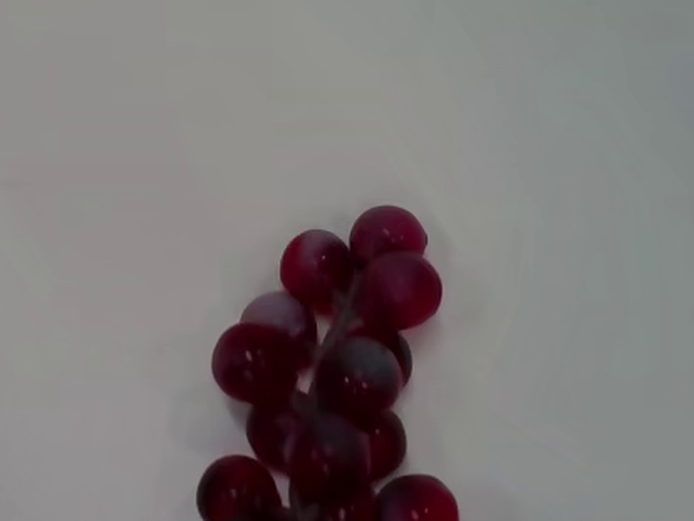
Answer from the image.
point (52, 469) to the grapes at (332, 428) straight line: 6.9 cm
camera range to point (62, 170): 25.4 cm
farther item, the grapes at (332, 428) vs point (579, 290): point (579, 290)
